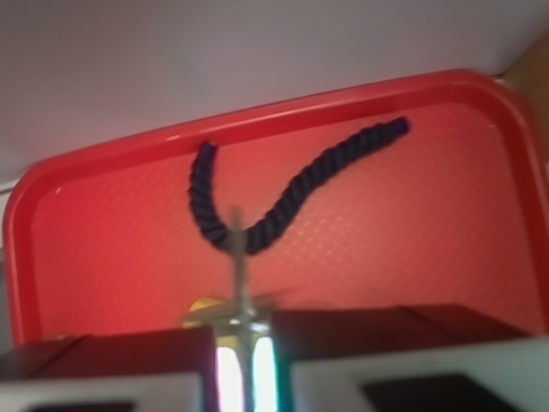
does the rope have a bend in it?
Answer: yes, it's bent
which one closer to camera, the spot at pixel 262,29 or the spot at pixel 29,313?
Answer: The spot at pixel 262,29.
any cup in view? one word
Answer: no
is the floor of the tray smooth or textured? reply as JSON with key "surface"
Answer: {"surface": "textured"}
